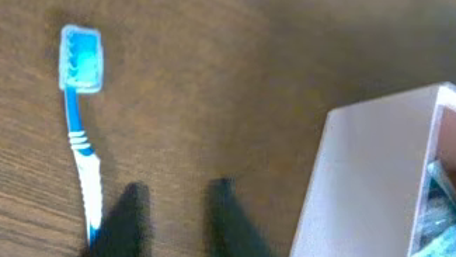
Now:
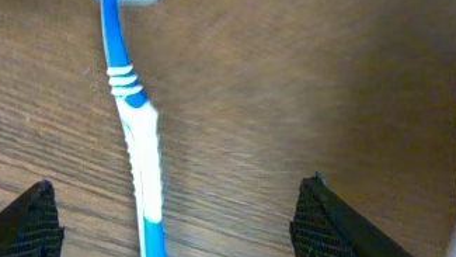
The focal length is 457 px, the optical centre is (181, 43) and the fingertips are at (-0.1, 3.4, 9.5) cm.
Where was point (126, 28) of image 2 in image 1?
[81, 109]
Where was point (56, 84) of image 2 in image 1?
[35, 145]
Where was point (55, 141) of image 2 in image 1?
[34, 181]
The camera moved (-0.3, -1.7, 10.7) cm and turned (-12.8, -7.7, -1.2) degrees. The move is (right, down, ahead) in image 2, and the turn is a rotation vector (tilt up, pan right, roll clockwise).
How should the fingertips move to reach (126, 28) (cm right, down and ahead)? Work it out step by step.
Match in image 1: (81, 109)
Lens distortion: small
With the camera's turn undone = (81, 109) rotated by (12.8, 7.7, 1.2) degrees = (144, 5)
Parallax in y = 5 - 28 = -23 px
Pixels from centre = 5 - 43 = -38 px
Depth = (focal length * move down - pixels from centre * move ahead) / parallax = (457 * (-1.7) - (-38) * 10.7) / (-23) = (-776.9 - (-406.6)) / (-23) = -370.3 / (-23) = 16.1 cm
Right of the camera = (x - centre x) * depth / focal length = (126 - 181) * 16.1 / 457 = -1.9 cm
Down from the camera = (y - centre y) * depth / focal length = (28 - 43) * 16.1 / 457 = -0.5 cm
Offset = (right, down, depth) - fingertips = (-1.9, -0.5, 16.1) - (-0.1, 3.4, 9.5) = (-1.8, -3.9, 6.6) cm
Would closing now pinch that exact spot? no
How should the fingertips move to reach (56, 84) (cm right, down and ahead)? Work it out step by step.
Match in image 1: (35, 145)
Lens distortion: small
With the camera's turn undone = (35, 145) rotated by (12.8, 7.7, 1.2) degrees = (102, 37)
Parallax in y = 37 - 84 = -47 px
Pixels from centre = 37 - 43 = -6 px
Depth = (focal length * move down - pixels from centre * move ahead) / parallax = (457 * (-1.7) - (-6) * 10.7) / (-47) = (-776.9 - (-64.2)) / (-47) = -712.7 / (-47) = 15.2 cm
Right of the camera = (x - centre x) * depth / focal length = (56 - 181) * 15.2 / 457 = -4.2 cm
Down from the camera = (y - centre y) * depth / focal length = (84 - 43) * 15.2 / 457 = 1.4 cm
Offset = (right, down, depth) - fingertips = (-4.2, 1.4, 15.2) - (-0.1, 3.4, 9.5) = (-4.1, -2.0, 5.7) cm
Would closing now pinch that exact spot? no
